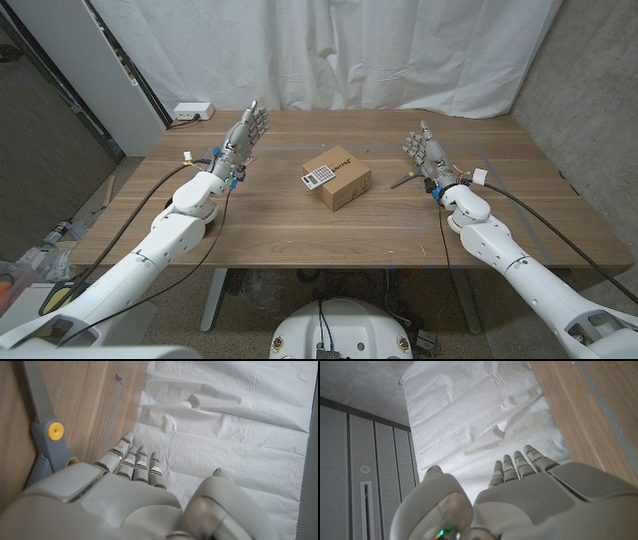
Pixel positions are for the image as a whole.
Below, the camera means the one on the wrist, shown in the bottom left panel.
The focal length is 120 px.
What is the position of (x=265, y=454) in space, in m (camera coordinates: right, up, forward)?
(0.522, -0.019, 0.562)

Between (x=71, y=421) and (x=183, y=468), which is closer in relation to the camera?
(x=71, y=421)

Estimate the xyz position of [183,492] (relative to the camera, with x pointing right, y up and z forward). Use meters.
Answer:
(0.113, -0.179, 0.531)

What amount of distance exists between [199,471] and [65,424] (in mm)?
508

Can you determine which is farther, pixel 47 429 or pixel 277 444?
pixel 277 444

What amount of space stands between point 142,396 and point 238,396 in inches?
17.69

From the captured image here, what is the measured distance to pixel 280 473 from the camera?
55.9 centimetres

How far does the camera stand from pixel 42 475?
0.382 ft

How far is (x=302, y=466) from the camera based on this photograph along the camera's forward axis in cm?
56.6

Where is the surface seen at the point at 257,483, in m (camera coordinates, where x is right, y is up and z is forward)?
(0.479, -0.148, 0.552)

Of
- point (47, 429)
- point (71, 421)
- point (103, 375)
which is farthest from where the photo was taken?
point (103, 375)

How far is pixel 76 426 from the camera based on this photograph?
166mm

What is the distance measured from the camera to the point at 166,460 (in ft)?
1.739

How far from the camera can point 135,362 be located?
0.377m

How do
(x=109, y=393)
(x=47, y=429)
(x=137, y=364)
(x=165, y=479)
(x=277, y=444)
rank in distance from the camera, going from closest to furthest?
1. (x=47, y=429)
2. (x=109, y=393)
3. (x=137, y=364)
4. (x=165, y=479)
5. (x=277, y=444)

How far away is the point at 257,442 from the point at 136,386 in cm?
60.9

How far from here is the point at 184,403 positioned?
564 millimetres

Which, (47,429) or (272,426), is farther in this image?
(272,426)

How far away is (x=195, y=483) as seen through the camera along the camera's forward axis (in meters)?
0.541

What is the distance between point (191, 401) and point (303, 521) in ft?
2.515

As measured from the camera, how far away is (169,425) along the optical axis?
1.841 feet

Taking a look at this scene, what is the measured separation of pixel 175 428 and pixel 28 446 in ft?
1.648

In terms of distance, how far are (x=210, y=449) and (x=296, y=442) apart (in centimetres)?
44.8
